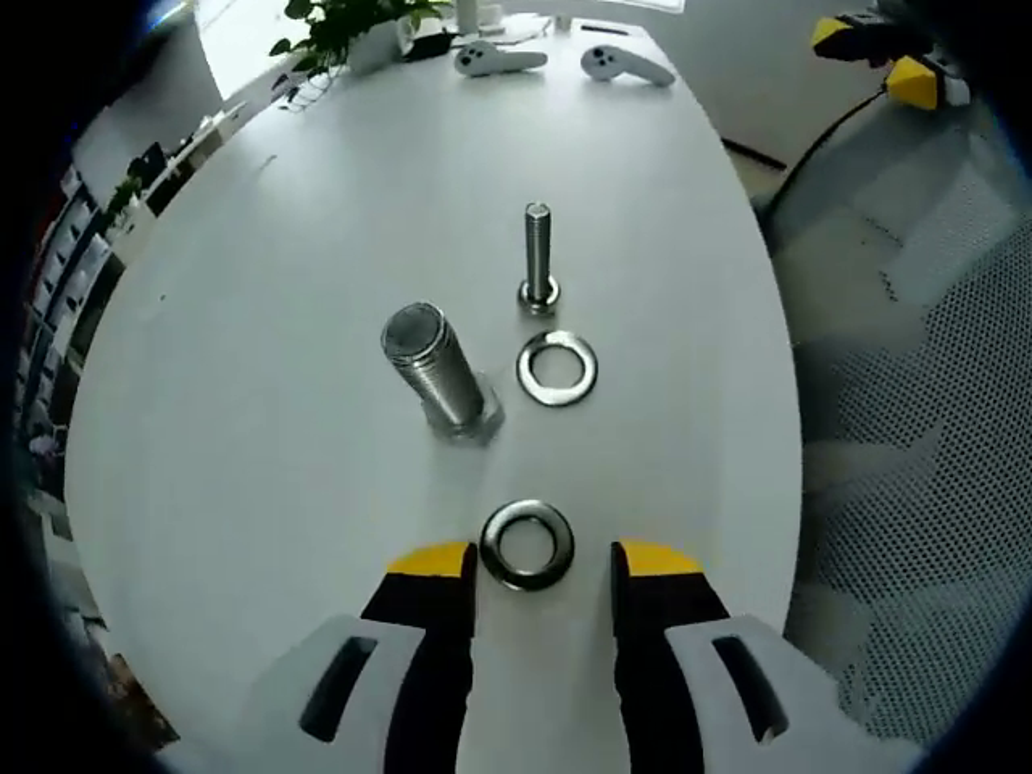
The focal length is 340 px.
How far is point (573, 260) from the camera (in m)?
0.179
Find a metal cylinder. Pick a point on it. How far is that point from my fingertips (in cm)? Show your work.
Where the fingertips would meet: pixel (530, 525), depth ≈ 12.4 cm
Metal cylinder: pixel (416, 339), depth ≈ 8.5 cm
Ahead = object depth - fingertip depth = 8.5 - 12.4 = -3.9 cm
Right of the fingertips ≈ -2.9 cm
Down from the fingertips ≈ -6.5 cm
Straight-line distance = √(ahead² + right² + down²) = √((-3.9)² + (-2.9)² + (-6.5)²) = 8.1 cm
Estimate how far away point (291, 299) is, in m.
0.177
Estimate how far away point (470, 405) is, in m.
0.127
